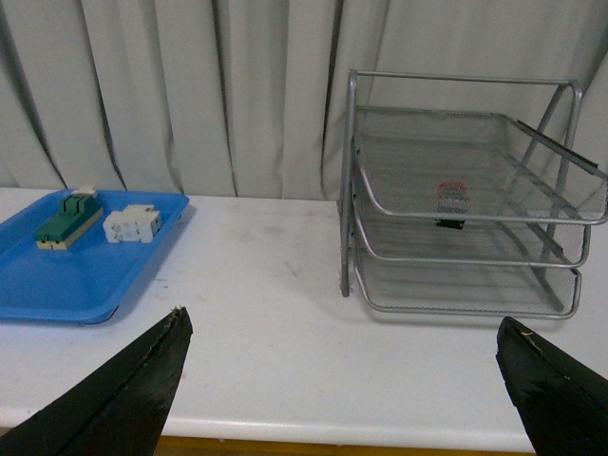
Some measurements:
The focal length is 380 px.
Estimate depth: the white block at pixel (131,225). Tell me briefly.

The distance between the lens and the white block at pixel (131,225) is 584 mm.

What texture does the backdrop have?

Vertical folds

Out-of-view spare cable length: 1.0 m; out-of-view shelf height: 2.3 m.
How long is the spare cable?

The spare cable is 1.0 m long.

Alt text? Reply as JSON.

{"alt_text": "A robot gripper's view of a white table with a tray of blocks on the left and a tiered rack on the right"}

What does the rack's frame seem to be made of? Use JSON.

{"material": "metal"}

